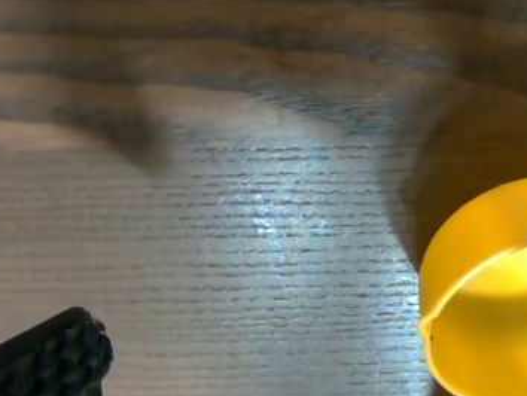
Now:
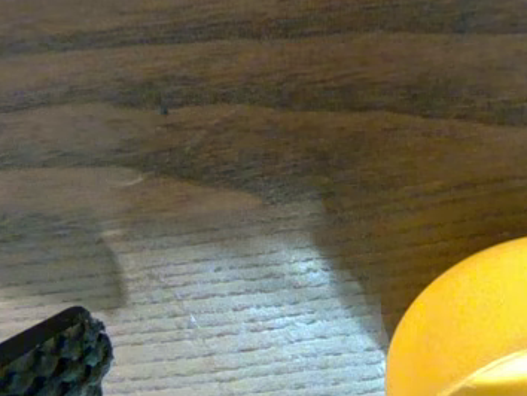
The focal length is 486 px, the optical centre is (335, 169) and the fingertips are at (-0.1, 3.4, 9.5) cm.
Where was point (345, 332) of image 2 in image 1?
[386, 243]
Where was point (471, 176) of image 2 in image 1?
[501, 130]
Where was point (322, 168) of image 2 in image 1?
[392, 111]
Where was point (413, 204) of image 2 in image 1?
[455, 147]
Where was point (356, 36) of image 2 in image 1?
[434, 14]
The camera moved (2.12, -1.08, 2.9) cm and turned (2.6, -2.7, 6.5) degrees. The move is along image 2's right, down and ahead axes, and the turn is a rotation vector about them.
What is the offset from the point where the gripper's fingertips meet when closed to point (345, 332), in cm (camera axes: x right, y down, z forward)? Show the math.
In image 1: (386, 243)
Lens distortion: small
Without the rotation = (386, 243) rotated by (-2.6, 2.7, -6.5) degrees = (419, 259)
Disparity in x = 419 - 345 = 74 px
Pixels from centre = 419 - 335 = 84 px
Depth = (focal length × move right - pixels from centre × move ahead) / disparity = (486 × 2.12 - 84 × 2.9) / 74 = (1030.32 - 243.6) / 74 = 786.72 / 74 = 10.6 cm
Right of the camera = (x - centre x) × depth / focal length = (345 - 335) × 10.6 / 486 = 0.2 cm
Down from the camera = (y - centre y) × depth / focal length = (332 - 169) × 10.6 / 486 = 3.6 cm
Offset = (right, down, depth) - fingertips = (0.2, 3.6, 10.6) - (-0.1, 3.4, 9.5) = (0.3, 0.2, 1.1) cm
Between the fingers? maybe
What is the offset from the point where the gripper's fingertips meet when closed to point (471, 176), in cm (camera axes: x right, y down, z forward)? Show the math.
In image 1: (501, 130)
Lens distortion: small
Without the rotation = (501, 130) rotated by (-2.6, 2.7, -6.5) degrees = (522, 132)
Disparity in x = 522 - 471 = 51 px
Pixels from centre = 522 - 335 = 187 px
Depth = (focal length × move right - pixels from centre × move ahead) / disparity = (486 × 2.12 - 187 × 2.9) / 51 = (1030.32 - 542.3) / 51 = 488.02 / 51 = 9.6 cm
Right of the camera = (x - centre x) × depth / focal length = (471 - 335) × 9.6 / 486 = 2.7 cm
Down from the camera = (y - centre y) × depth / focal length = (176 - 169) × 9.6 / 486 = 0.1 cm
Offset = (right, down, depth) - fingertips = (2.7, 0.1, 9.6) - (-0.1, 3.4, 9.5) = (2.8, -3.3, 0.1) cm
Between the fingers? no
